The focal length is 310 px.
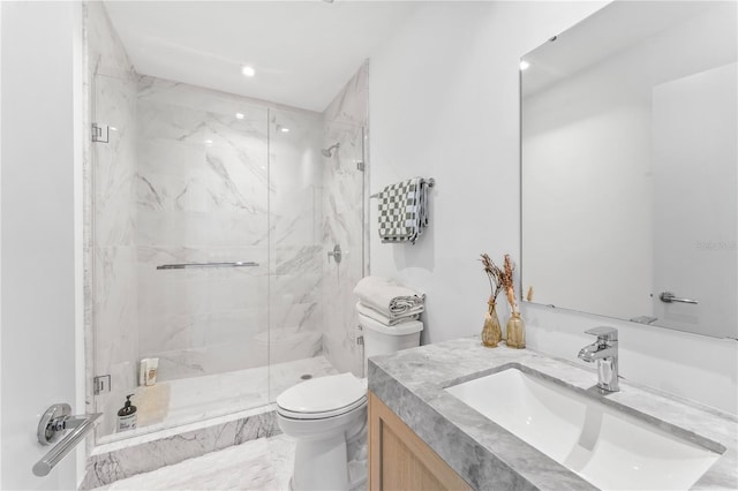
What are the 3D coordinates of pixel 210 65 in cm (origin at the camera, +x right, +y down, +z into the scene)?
(-114, -129, 224)

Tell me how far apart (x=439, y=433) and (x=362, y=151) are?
193cm

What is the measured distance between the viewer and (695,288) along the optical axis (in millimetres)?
709

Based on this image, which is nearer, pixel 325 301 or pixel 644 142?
pixel 644 142

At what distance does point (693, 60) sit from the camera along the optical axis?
2.37ft

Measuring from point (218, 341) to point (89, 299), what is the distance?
1065 millimetres

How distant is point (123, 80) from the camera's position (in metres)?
2.07

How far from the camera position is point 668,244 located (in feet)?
2.48

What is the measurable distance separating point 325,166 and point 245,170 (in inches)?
25.4

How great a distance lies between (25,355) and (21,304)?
77 millimetres

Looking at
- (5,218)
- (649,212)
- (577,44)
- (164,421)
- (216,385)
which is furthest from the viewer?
(216,385)

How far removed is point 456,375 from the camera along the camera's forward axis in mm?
870

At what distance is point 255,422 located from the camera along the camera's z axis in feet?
6.26

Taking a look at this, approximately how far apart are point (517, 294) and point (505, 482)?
699 mm

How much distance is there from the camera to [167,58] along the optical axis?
2.16 metres

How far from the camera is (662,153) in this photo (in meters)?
0.76

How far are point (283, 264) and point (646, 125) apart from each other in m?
2.34

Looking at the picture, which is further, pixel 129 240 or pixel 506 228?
pixel 129 240

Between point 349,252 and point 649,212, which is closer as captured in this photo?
point 649,212

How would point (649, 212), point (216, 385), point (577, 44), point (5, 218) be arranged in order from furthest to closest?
point (216, 385), point (577, 44), point (649, 212), point (5, 218)

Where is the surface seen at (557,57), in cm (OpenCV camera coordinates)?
(60, -60, 99)

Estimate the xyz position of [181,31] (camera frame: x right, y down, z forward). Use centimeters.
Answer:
(-114, -131, 190)

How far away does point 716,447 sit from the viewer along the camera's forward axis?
558 mm
